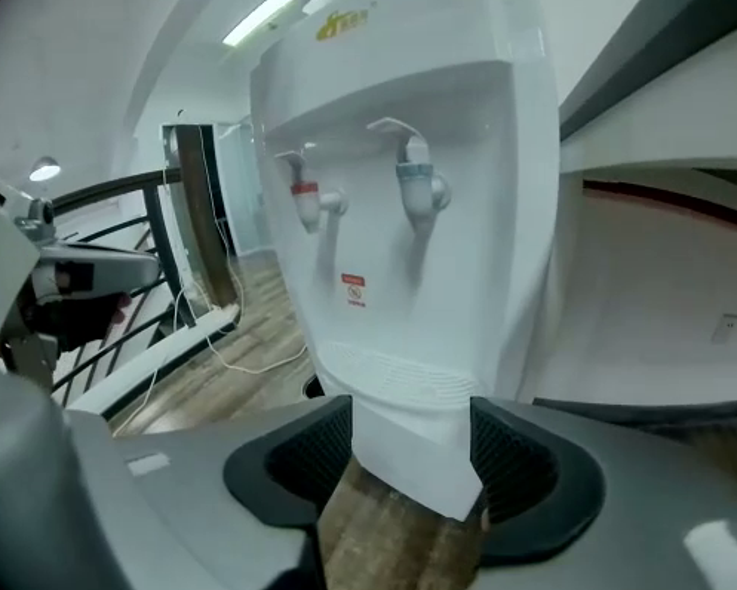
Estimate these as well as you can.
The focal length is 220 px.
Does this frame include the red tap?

Yes.

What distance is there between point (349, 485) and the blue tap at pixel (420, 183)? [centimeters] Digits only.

70.0

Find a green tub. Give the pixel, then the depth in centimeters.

No green tub visible.

